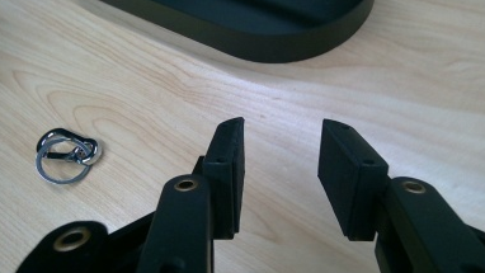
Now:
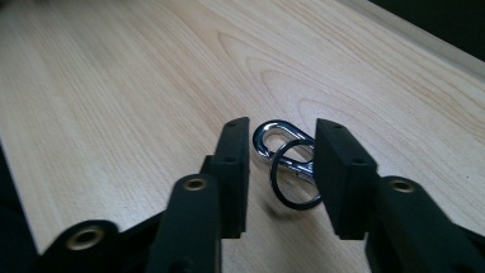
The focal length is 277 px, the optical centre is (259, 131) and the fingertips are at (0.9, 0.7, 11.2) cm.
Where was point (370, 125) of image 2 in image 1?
[120, 111]
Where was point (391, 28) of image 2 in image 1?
[139, 31]
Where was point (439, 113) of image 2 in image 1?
[164, 89]
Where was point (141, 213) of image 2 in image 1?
out of view
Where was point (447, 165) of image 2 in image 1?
[164, 123]
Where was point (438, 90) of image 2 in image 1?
[165, 72]
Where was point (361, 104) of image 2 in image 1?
[115, 98]
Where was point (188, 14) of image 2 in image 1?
out of view
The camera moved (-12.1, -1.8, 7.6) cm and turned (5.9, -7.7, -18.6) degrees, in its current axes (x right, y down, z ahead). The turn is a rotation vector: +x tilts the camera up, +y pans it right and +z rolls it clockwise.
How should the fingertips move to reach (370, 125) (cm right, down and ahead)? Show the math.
In image 1: (120, 111)
Lens distortion: small
Without the rotation = (120, 111) rotated by (-5.9, 7.7, 18.6) degrees = (172, 105)
Disparity in x = 172 - 370 = -198 px
Pixels from centre = 172 - 259 = -87 px
Depth = (focal length * move right - pixels from centre * move ahead) / disparity = (277 * (-12.1) - (-87) * 7.6) / (-198) = (-3351.7 - (-661.2)) / (-198) = -2690.5 / (-198) = 13.6 cm
Right of the camera = (x - centre x) * depth / focal length = (370 - 259) * 13.6 / 277 = 5.4 cm
Down from the camera = (y - centre y) * depth / focal length = (125 - 131) * 13.6 / 277 = -0.3 cm
Offset = (right, down, depth) - fingertips = (5.4, -0.3, 13.6) - (0.9, 0.7, 11.2) = (4.5, -1.0, 2.4) cm
Would closing now pinch that exact spot? no
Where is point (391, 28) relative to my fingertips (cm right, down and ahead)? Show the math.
In image 1: (139, 31)
Lens distortion: small
Without the rotation = (139, 31) rotated by (-5.9, 7.7, 18.6) degrees = (214, 40)
Disparity in x = 214 - 391 = -177 px
Pixels from centre = 214 - 259 = -45 px
Depth = (focal length * move right - pixels from centre * move ahead) / disparity = (277 * (-12.1) - (-45) * 7.6) / (-177) = (-3351.7 - (-342)) / (-177) = -3009.7 / (-177) = 17.0 cm
Right of the camera = (x - centre x) * depth / focal length = (391 - 259) * 17.0 / 277 = 8.1 cm
Down from the camera = (y - centre y) * depth / focal length = (28 - 131) * 17.0 / 277 = -6.3 cm
Offset = (right, down, depth) - fingertips = (8.1, -6.3, 17.0) - (0.9, 0.7, 11.2) = (7.2, -7.0, 5.8) cm
Would closing now pinch that exact spot? no
